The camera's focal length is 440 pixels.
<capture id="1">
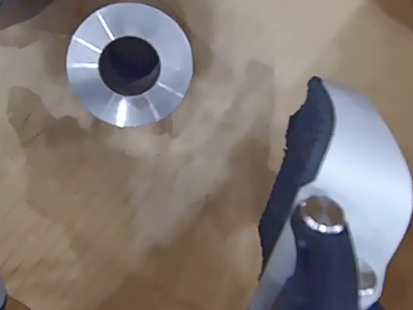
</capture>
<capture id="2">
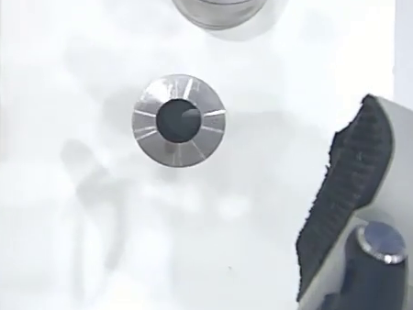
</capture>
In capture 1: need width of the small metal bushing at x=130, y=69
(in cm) About 3.7 cm across.
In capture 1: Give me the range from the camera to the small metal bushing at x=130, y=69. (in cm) About 13.5 cm.
